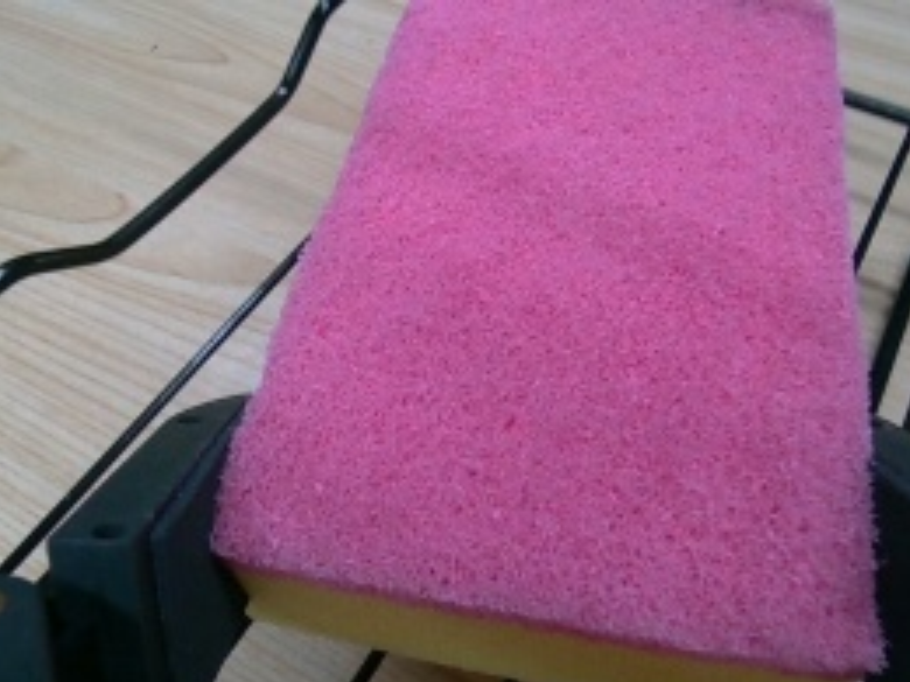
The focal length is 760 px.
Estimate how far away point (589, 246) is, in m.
0.092
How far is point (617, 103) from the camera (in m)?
0.106
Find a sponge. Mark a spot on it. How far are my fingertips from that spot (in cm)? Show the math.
Where the fingertips would meet: at (517, 463), depth ~ 11.2 cm
Sponge: at (547, 477), depth ~ 7.9 cm
Ahead = object depth - fingertip depth = 7.9 - 11.2 = -3.3 cm
Right of the fingertips ~ 0.1 cm
Down from the fingertips ~ 0.0 cm
Straight-line distance = sqrt(ahead**2 + right**2 + down**2) = sqrt((-3.3)**2 + 0.1**2 + 0.0**2) = 3.3 cm
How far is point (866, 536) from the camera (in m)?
0.076
